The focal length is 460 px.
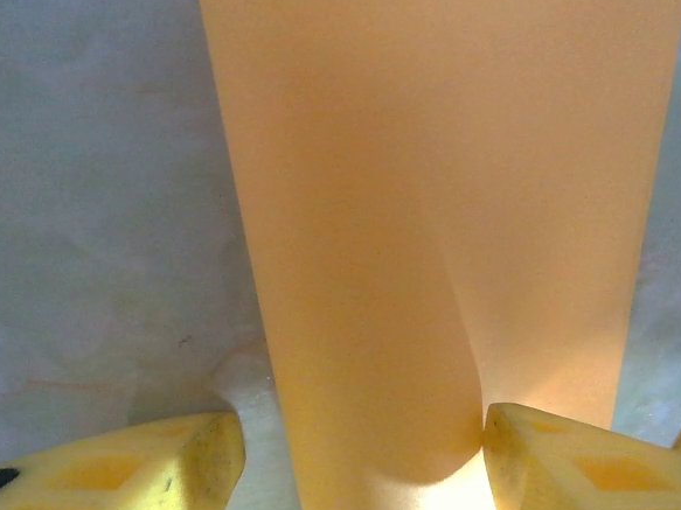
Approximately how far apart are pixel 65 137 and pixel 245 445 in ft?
0.216

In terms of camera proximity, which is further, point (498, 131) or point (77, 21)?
point (498, 131)

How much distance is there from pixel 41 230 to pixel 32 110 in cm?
1.7

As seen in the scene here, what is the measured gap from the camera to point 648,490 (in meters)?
0.061

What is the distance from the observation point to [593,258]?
0.104 meters

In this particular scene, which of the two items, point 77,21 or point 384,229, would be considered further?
point 384,229

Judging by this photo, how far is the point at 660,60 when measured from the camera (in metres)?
0.090

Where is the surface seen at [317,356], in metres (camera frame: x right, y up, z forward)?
(-0.005, -0.020, 0.091)

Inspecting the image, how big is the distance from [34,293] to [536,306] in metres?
0.098

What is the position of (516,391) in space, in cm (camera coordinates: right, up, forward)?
(4.3, -3.4, 11.2)

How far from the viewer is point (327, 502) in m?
0.106

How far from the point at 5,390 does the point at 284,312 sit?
0.155 ft

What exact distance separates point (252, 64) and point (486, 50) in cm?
4.0

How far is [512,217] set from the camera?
0.305 feet

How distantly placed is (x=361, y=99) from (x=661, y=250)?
0.281 ft

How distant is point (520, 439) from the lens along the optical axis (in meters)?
0.076

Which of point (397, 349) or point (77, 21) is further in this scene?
point (397, 349)

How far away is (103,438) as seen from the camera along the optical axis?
2.95 inches

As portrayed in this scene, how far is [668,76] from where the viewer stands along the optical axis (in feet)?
0.301

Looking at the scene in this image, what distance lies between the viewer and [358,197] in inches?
3.21

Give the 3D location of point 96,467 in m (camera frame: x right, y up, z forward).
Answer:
(-0.038, -0.033, 0.071)
